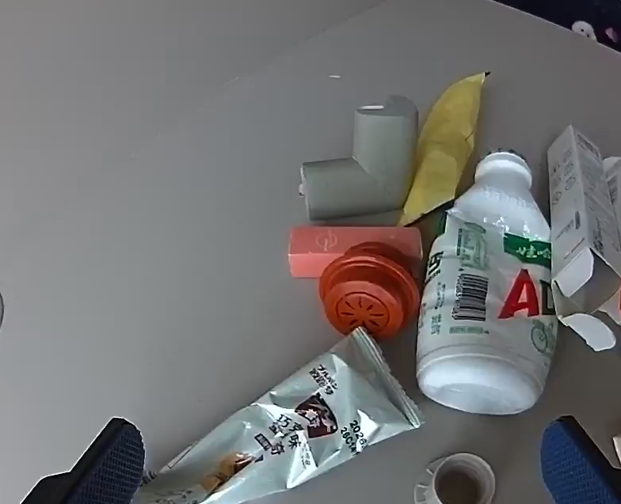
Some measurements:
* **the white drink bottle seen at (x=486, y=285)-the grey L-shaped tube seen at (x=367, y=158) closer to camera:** the white drink bottle
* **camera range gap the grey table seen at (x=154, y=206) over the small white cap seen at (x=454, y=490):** 121 mm
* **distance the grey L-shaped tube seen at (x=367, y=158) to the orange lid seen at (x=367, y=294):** 81 mm
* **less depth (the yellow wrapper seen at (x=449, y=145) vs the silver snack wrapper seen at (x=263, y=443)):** the silver snack wrapper
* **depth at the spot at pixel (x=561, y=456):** 89 mm
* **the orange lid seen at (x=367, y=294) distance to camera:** 201 mm
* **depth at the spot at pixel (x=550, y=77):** 367 mm
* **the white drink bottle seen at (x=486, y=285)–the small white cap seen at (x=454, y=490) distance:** 87 mm
